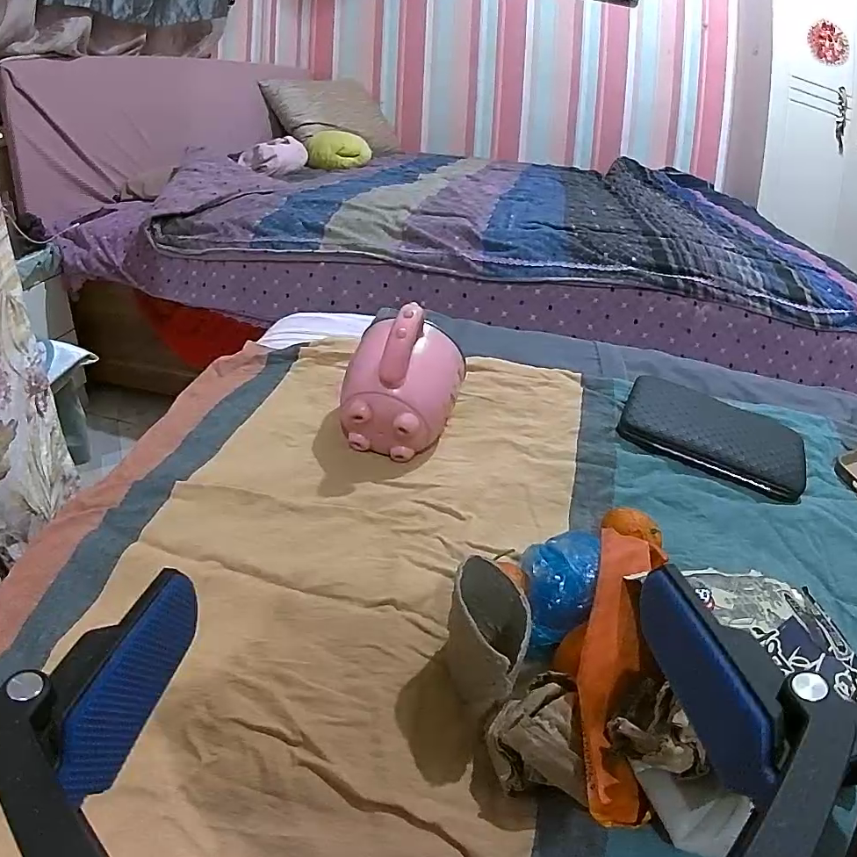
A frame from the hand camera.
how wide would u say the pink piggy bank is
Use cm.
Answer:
6.9 centimeters wide.
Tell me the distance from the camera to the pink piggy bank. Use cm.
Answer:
I'd say 31.9 centimeters.
